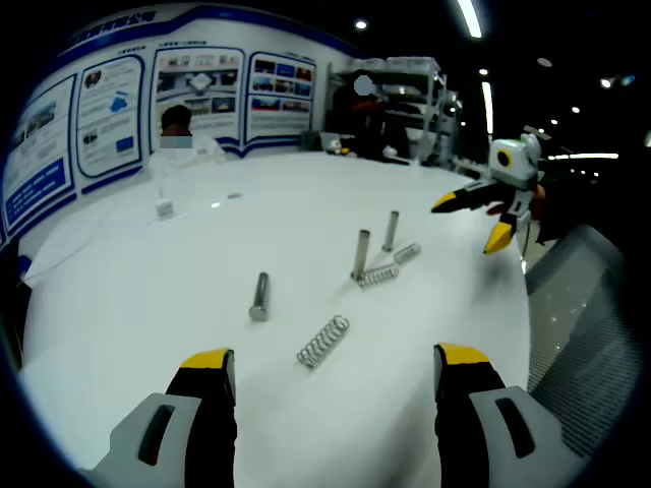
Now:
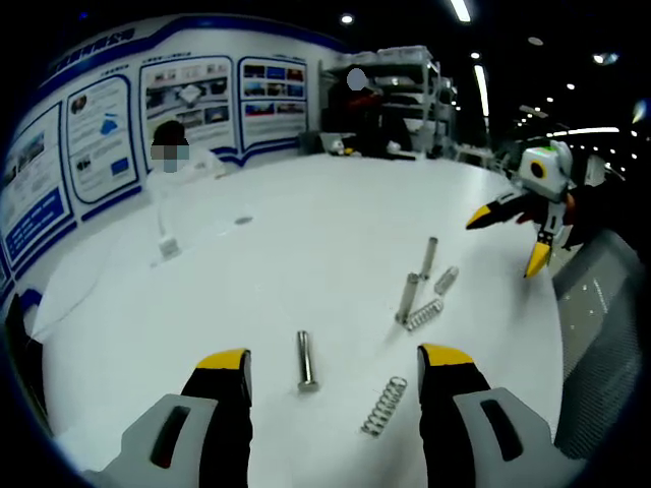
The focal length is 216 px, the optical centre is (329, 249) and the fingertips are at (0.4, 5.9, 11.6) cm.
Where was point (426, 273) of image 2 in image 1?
[389, 246]
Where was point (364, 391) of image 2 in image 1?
[308, 327]
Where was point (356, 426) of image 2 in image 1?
[293, 355]
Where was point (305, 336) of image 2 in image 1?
[266, 278]
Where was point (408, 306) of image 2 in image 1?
[361, 263]
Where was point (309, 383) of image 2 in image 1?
[259, 311]
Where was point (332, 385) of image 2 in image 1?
[279, 318]
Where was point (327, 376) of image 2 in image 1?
[277, 310]
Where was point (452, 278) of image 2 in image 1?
[413, 252]
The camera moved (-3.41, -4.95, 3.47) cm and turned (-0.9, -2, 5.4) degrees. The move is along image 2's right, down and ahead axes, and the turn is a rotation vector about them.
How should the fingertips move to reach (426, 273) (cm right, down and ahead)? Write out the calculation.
Match in image 1: (389, 246)
Lens distortion: too large to triangulate
Depth by eye: about 26.1 cm
Right of the camera: about 12.7 cm
Down from the camera: about 3.2 cm
Offset = (right, down, depth) - fingertips = (12.7, 3.2, 26.1) - (0.4, 5.9, 11.6) = (12.3, -2.7, 14.5) cm
Is that point where the fingertips would close? no
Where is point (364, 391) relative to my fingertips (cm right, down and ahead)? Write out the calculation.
Match in image 1: (308, 327)
Lens distortion: too large to triangulate
Depth by eye: about 14.7 cm
Right of the camera: about 2.9 cm
Down from the camera: about 11.7 cm
Offset = (right, down, depth) - fingertips = (2.9, 11.7, 14.7) - (0.4, 5.9, 11.6) = (2.5, 5.8, 3.1) cm
Is that point where the fingertips would close? no
